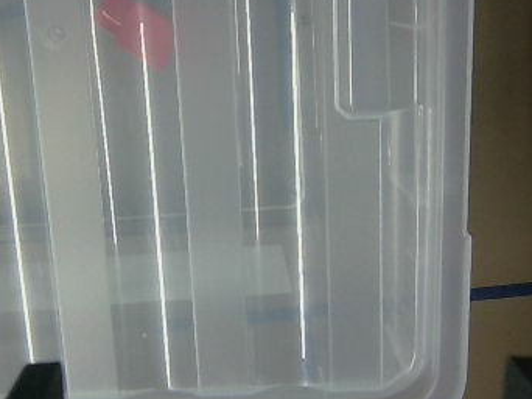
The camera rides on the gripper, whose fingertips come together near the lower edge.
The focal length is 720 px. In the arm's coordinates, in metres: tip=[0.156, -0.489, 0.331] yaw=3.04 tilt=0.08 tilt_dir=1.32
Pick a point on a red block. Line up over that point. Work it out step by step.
Red block: at (137, 25)
Where the gripper would land: (250, 118)
Gap right in the image ≈ -0.061 m
Gap up in the image ≈ 0.068 m
Image right, in the arm's axes = (cos(yaw), sin(yaw)) = (cos(3.04), sin(3.04)) = (-0.995, 0.101)
Image up, in the arm's axes = (-sin(yaw), cos(yaw)) = (-0.101, -0.995)
Move = gap right × image right + gap up × image up = -0.061 × (-0.995, 0.101) + 0.068 × (-0.101, -0.995) = (0.054, -0.074) m
New position = tip + move = (0.156, -0.489) + (0.054, -0.074) = (0.210, -0.563) m
Distance to move = √(0.054² + (-0.074)²) = 0.092 m
Lined up already (within 0.02 m)? 0.092 ≥ 0.02, so no
